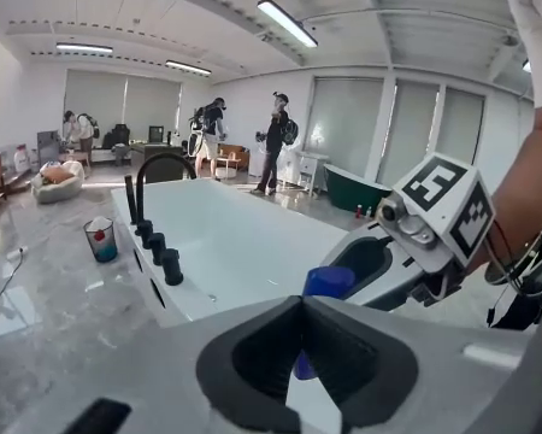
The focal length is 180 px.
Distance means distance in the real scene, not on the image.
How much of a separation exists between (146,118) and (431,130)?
23.505ft

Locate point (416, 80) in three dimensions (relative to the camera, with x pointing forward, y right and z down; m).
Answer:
(2.154, 2.535, -2.514)

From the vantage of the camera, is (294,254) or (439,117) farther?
(439,117)

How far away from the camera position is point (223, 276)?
1145mm

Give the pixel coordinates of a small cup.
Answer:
[100,240]

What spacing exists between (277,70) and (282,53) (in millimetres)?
958

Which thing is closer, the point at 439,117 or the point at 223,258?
the point at 223,258

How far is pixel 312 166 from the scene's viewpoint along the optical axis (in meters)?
3.457

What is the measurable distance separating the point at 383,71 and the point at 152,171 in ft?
13.643

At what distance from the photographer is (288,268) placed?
1.040 meters

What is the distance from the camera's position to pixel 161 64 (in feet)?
12.935

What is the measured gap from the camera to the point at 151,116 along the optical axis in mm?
4709

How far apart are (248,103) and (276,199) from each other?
3.283 meters

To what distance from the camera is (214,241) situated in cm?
142.2

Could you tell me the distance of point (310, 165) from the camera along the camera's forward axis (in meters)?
3.481

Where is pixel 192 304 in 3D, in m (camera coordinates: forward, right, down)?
(0.396, -0.186, 0.201)

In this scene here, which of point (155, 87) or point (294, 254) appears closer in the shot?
point (294, 254)

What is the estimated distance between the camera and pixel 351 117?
3.238 metres
